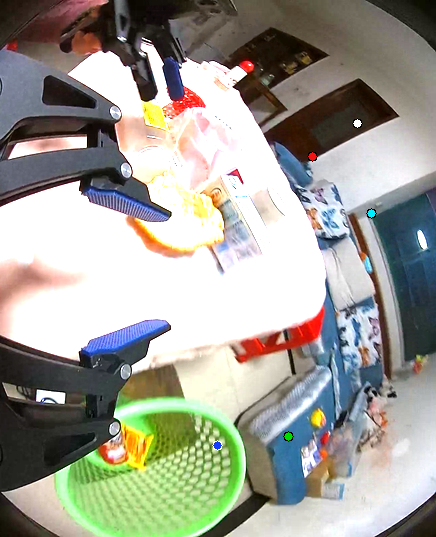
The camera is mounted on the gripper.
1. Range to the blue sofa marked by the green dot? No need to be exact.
Looks like 71 cm.
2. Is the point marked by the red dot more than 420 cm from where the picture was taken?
no
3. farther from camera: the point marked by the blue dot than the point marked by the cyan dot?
no
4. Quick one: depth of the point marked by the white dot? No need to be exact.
Around 166 cm.
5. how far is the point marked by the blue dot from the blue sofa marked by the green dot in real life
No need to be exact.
Around 79 cm, point to point.
